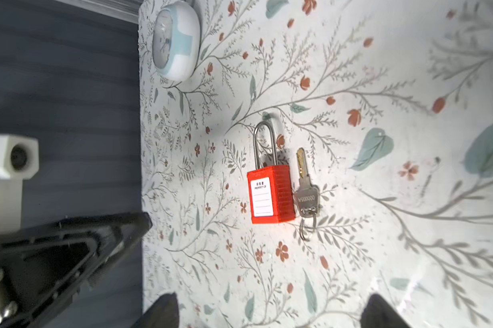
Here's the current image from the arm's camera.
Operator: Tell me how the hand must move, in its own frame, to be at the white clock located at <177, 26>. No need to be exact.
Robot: left by 0.12 m, up by 0.07 m, forward by 0.32 m
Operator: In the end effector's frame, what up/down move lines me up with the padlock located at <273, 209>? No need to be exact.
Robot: down by 0.05 m
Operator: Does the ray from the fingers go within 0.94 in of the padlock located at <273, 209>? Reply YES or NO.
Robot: NO
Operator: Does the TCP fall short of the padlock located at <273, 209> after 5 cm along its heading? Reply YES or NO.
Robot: YES
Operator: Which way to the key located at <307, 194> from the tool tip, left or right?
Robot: right
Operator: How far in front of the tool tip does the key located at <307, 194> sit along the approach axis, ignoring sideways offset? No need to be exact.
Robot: roughly 0.12 m
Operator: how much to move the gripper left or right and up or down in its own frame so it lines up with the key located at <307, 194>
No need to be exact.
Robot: right by 0.03 m, down by 0.04 m
